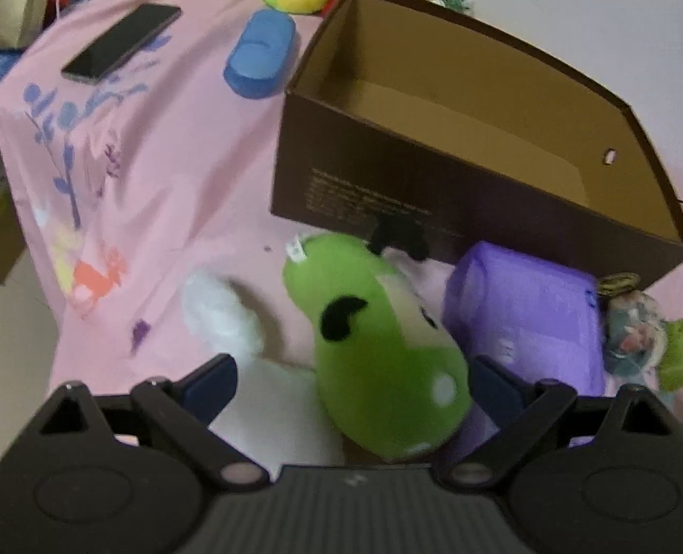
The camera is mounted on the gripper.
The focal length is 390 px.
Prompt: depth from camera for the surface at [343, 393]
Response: approximately 6.7 inches

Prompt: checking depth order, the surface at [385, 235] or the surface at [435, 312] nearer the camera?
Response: the surface at [385, 235]

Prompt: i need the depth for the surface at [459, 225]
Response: approximately 8.9 inches

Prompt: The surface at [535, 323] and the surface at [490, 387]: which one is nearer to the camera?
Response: the surface at [490, 387]

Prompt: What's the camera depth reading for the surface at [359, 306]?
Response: approximately 6.8 inches

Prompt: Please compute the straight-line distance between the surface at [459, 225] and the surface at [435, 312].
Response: approximately 2.6 inches

